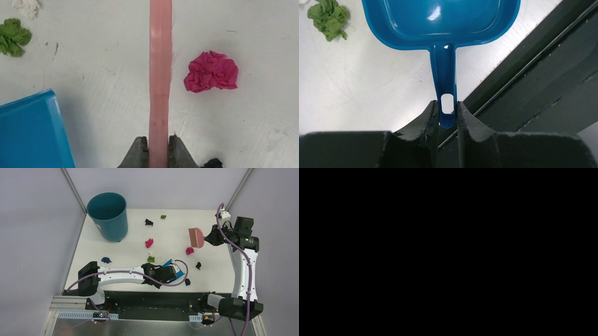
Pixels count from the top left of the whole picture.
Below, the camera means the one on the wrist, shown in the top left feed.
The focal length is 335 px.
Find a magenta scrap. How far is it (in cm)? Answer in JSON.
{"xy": [211, 70], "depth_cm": 38.2}
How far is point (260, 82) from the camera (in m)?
0.399
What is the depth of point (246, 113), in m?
0.400
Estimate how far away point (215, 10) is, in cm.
41.6
